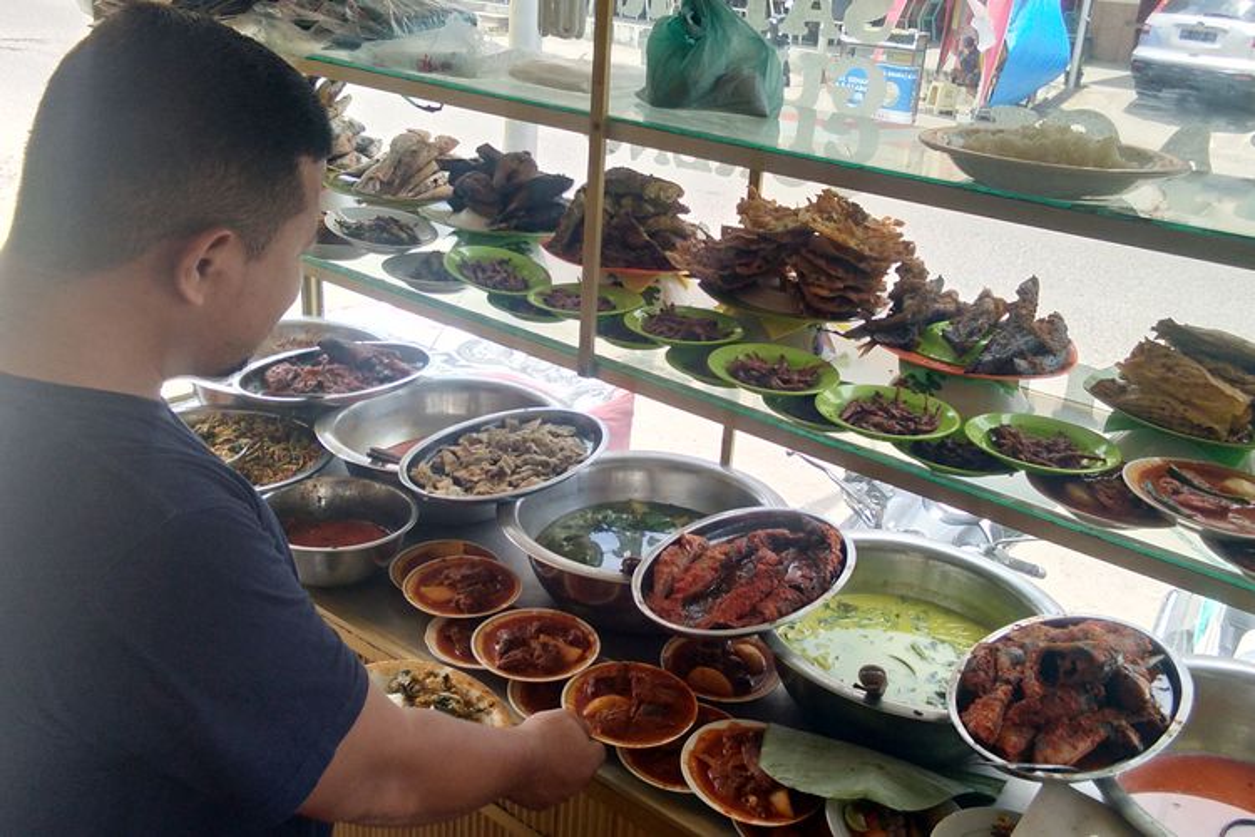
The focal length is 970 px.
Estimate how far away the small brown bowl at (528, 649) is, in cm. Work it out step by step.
Edge pixels: (470, 645), (601, 645)
Actual size ≈ 28.5 cm
Size in pixels = 601 - 470 = 131 px
Depth = focal length * actual size / size in pixels = 970 * 28.5 / 131 = 211.0 cm
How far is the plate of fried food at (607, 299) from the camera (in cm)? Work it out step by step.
Edge pixels: (528, 300), (643, 301)
Actual size ≈ 28.4 cm
Size in pixels = sqrt((643 - 528)^2 + (301 - 300)^2) = 115 px
Depth = focal length * actual size / size in pixels = 970 * 28.4 / 115 = 239.5 cm
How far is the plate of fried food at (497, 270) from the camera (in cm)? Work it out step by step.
Edge pixels: (444, 262), (551, 279)
Actual size ≈ 28.6 cm
Size in pixels = sqrt((551 - 444)^2 + (279 - 262)^2) = 108 px
Depth = focal length * actual size / size in pixels = 970 * 28.6 / 108 = 256.9 cm
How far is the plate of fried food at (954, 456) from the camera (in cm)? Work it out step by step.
Edge pixels: (893, 446), (1014, 469)
Actual size ≈ 22.5 cm
Size in pixels = sqrt((1014 - 893)^2 + (469 - 446)^2) = 123 px
Depth = focal length * actual size / size in pixels = 970 * 22.5 / 123 = 177.4 cm
